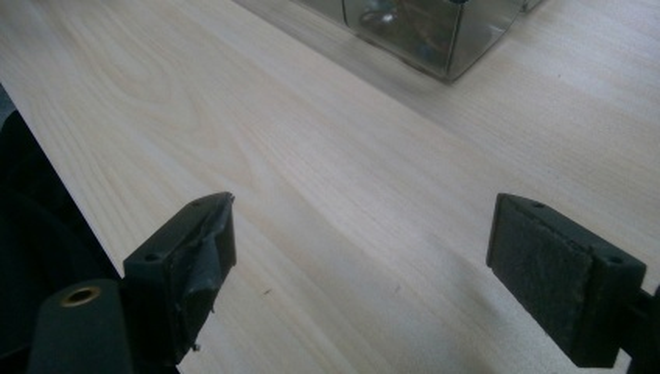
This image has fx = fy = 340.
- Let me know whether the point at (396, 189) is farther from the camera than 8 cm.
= Yes.
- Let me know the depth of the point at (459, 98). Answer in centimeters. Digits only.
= 15.3
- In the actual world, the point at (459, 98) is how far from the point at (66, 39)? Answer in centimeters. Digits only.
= 25.0
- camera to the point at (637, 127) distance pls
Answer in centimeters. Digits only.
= 13.4
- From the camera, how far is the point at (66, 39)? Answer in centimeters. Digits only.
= 22.2
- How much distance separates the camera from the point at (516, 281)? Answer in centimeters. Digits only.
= 8.4
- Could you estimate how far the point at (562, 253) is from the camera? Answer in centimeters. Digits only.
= 6.9
